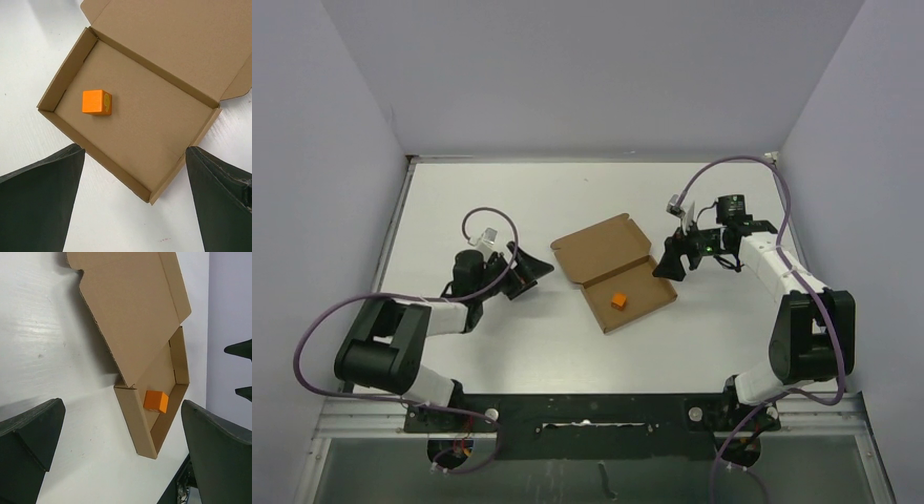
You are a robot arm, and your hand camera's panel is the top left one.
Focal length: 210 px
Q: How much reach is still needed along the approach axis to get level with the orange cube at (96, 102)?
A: The remaining forward travel before the fingers are even with the orange cube at (96, 102) is 106 mm.
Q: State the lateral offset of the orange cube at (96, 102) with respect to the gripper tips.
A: With respect to the gripper tips, the lateral displacement of the orange cube at (96, 102) is 49 mm to the left.
